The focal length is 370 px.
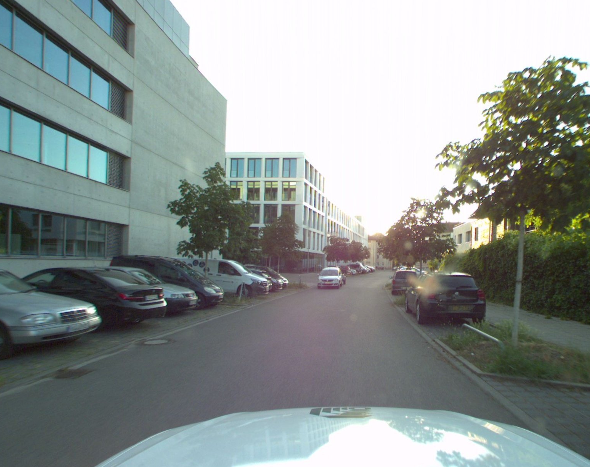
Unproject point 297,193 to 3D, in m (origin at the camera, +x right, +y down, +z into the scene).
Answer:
(0.75, -5.84, 56.39)

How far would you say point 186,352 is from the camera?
7070 mm

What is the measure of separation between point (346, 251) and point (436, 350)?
4696cm

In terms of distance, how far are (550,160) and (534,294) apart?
9.19 meters

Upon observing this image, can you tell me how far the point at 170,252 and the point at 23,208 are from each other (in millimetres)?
10218

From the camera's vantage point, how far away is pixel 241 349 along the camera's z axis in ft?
23.2

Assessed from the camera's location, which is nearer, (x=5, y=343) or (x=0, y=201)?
(x=5, y=343)

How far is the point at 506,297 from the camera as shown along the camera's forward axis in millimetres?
14530

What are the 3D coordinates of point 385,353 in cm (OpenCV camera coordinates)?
(168, 216, 650)

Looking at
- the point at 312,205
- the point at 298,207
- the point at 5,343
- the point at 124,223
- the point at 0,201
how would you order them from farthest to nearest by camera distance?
the point at 312,205
the point at 298,207
the point at 124,223
the point at 0,201
the point at 5,343

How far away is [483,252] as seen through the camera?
16402 mm

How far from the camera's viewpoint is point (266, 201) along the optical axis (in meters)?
57.5

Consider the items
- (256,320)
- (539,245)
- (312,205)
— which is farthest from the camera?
(312,205)

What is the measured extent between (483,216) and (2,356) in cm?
866

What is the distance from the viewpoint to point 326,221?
6887 centimetres

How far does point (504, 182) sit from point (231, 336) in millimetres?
6482

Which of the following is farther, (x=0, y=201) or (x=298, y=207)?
(x=298, y=207)

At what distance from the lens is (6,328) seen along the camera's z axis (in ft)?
21.0

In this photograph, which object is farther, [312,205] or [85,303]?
[312,205]

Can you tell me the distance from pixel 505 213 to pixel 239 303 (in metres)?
12.0

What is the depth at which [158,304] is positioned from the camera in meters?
9.63

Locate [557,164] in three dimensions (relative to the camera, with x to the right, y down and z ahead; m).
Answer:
(3.60, -0.94, 4.81)

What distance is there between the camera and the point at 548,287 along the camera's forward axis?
1123 centimetres
